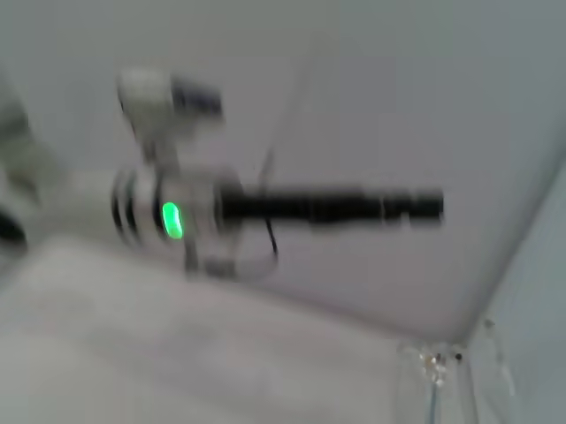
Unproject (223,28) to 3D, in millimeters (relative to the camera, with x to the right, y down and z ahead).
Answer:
(-75, -213, 619)

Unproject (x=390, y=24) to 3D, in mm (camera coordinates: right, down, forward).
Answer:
(118, -221, 628)

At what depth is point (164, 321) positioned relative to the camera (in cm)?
59.3

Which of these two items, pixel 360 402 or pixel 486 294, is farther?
pixel 486 294

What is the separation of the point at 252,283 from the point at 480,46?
41.5 cm

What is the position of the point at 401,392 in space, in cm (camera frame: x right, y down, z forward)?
(13.4, 21.3, 63.8)

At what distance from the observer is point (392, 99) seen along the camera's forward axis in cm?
65.7

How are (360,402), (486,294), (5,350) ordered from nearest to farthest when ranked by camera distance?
(5,350) < (360,402) < (486,294)

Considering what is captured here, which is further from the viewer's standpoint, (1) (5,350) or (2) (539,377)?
(2) (539,377)

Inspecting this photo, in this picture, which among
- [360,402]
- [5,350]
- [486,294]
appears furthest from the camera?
[486,294]

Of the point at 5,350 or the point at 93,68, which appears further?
the point at 93,68

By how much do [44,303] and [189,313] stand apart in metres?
0.16

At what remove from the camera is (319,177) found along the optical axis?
68.7 centimetres

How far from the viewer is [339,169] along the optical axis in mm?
685

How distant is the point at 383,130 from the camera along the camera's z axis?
26.37 inches

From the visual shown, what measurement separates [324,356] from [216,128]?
30.8 centimetres

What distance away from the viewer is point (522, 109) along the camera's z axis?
666mm

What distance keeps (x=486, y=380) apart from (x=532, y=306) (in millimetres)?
115

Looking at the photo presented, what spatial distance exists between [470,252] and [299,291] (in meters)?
0.24

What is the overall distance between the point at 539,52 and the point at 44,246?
2.165 ft

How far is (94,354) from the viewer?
1.628 ft

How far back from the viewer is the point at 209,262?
719 millimetres

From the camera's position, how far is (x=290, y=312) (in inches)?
28.62
